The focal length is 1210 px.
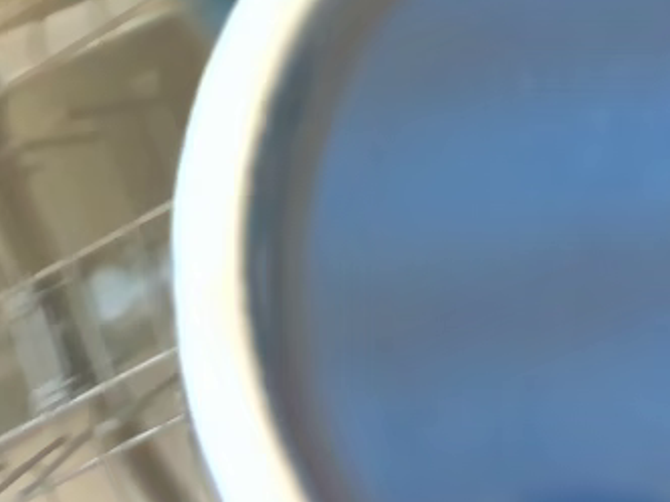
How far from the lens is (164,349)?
0.541 meters

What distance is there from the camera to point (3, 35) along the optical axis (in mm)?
579

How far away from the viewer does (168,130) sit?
1.882 feet

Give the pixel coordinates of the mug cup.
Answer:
[570,269]

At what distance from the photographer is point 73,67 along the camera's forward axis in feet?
1.887

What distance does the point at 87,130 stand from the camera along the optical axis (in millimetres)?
575

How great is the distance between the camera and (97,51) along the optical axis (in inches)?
22.58
